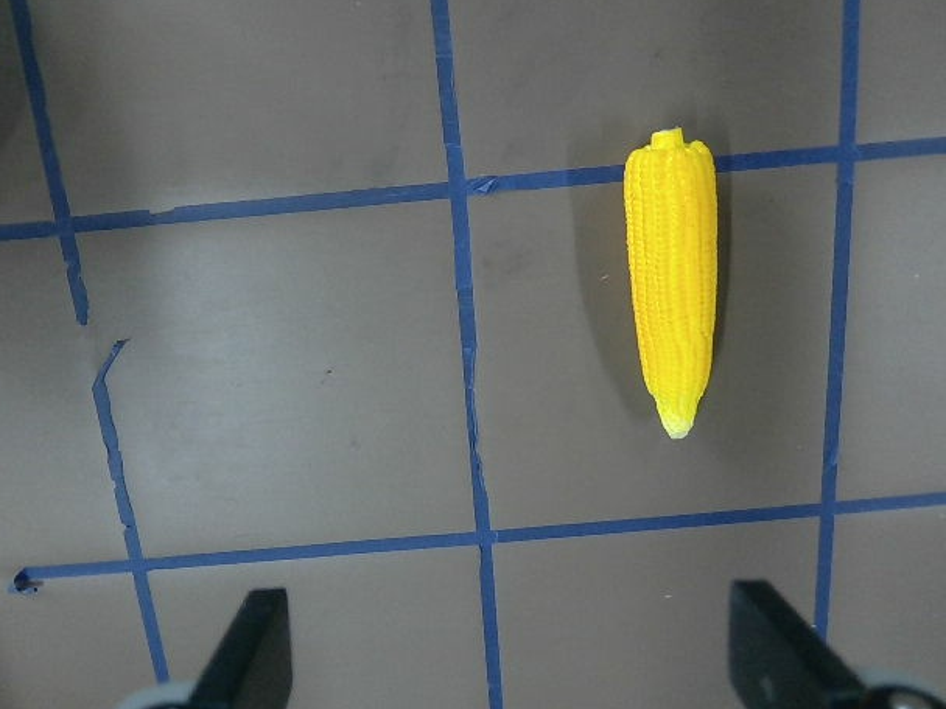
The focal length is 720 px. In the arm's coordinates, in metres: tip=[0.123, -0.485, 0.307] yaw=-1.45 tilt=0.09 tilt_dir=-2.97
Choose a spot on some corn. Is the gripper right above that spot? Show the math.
Corn: at (671, 202)
Spot straight below the gripper: (471, 339)
Gap right in the picture ≈ 0.111 m
Gap up in the picture ≈ 0.084 m
Picture right, in the arm's axes = (cos(yaw), sin(yaw)) = (cos(-1.45), sin(-1.45)) = (0.121, -0.993)
Picture up, in the arm's axes = (-sin(yaw), cos(yaw)) = (0.993, 0.121)
Move = gap right · picture right + gap up · picture up = 0.111 · (0.121, -0.993) + 0.084 · (0.993, 0.121) = (0.097, -0.100) m
New position = tip + move = (0.123, -0.485) + (0.097, -0.100) = (0.220, -0.585) m
Length of the move = √(0.097² + (-0.100)²) = 0.139 m
Lined up (within 0.02 m)? 0.139 ≥ 0.02, so no
